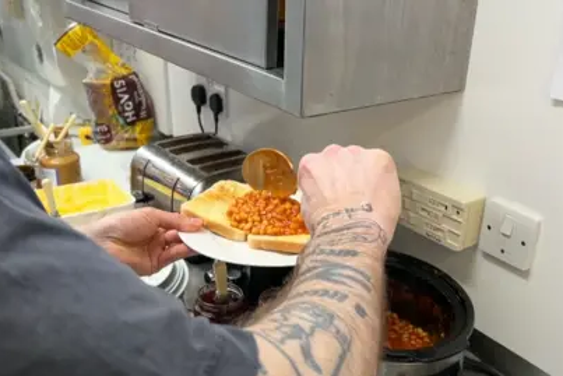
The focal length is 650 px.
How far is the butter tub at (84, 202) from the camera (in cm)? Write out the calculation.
Opposite edges: (45, 209), (132, 196)
Actual size: about 18.4 cm
Size in the image = sqrt((132 - 45)^2 + (209 - 196)^2) = 88 px
Depth = focal length * actual size / size in the image = 650 * 18.4 / 88 = 135.9 cm
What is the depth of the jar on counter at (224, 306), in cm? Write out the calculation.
Opposite edges: (194, 304), (245, 304)
Actual size: about 8.1 cm
Size in the image = 245 - 194 = 51 px
Depth = focal length * actual size / size in the image = 650 * 8.1 / 51 = 103.2 cm
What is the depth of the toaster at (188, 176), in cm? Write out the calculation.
Opposite edges: (130, 177), (247, 153)
Actual size: about 24.1 cm
Size in the image = sqrt((247 - 130)^2 + (177 - 153)^2) = 119 px
Depth = focal length * actual size / size in the image = 650 * 24.1 / 119 = 131.6 cm
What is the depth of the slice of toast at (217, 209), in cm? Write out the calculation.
Opposite edges: (180, 210), (250, 188)
Actual size: about 11.5 cm
Size in the image = sqrt((250 - 180)^2 + (210 - 188)^2) = 73 px
Depth = focal length * actual size / size in the image = 650 * 11.5 / 73 = 102.4 cm
